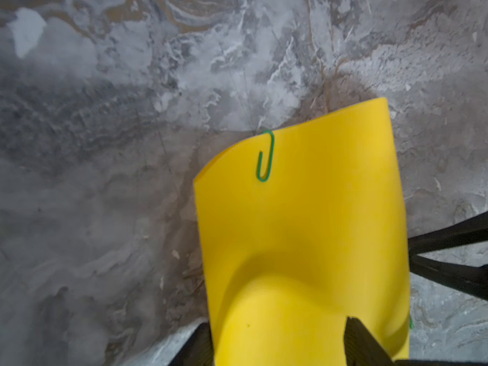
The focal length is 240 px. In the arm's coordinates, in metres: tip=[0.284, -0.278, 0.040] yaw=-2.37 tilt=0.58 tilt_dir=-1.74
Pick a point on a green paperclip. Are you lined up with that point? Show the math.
Green paperclip: at (261, 178)
Spot straight below the gripper: (262, 306)
Gap right in the picture ≈ 0.001 m
Gap up in the picture ≈ 0.054 m
Picture right, in the arm's axes = (cos(yaw), sin(yaw)) = (cos(-2.37), sin(-2.37)) = (-0.717, -0.697)
Picture up, in the arm's axes = (-sin(yaw), cos(yaw)) = (0.697, -0.717)
Move = gap right * picture right + gap up * picture up = 0.001 * (-0.717, -0.697) + 0.054 * (0.697, -0.717) = (0.037, -0.039) m
Target = tip + move = (0.284, -0.278) + (0.037, -0.039) = (0.321, -0.317) m
Distance to move = sqrt(0.037^2 + (-0.039)^2) = 0.054 m
Lined up (within 0.02 m)? 0.054 >= 0.02, so no
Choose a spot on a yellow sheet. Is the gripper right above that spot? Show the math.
Yellow sheet: at (263, 247)
Spot straight below the gripper: (262, 306)
Gap right in the picture ≈ 0.001 m
Gap up in the picture ≈ 0.025 m
Picture right, in the arm's axes = (cos(yaw), sin(yaw)) = (cos(-2.37), sin(-2.37)) = (-0.717, -0.697)
Picture up, in the arm's axes = (-sin(yaw), cos(yaw)) = (0.697, -0.717)
Move = gap right * picture right + gap up * picture up = 0.001 * (-0.717, -0.697) + 0.025 * (0.697, -0.717) = (0.017, -0.019) m
Target = tip + move = (0.284, -0.278) + (0.017, -0.019) = (0.301, -0.297) m
Distance to move = sqrt(0.017^2 + (-0.019)^2) = 0.025 m
Lined up (within 0.02 m)? 0.025 >= 0.02, so no
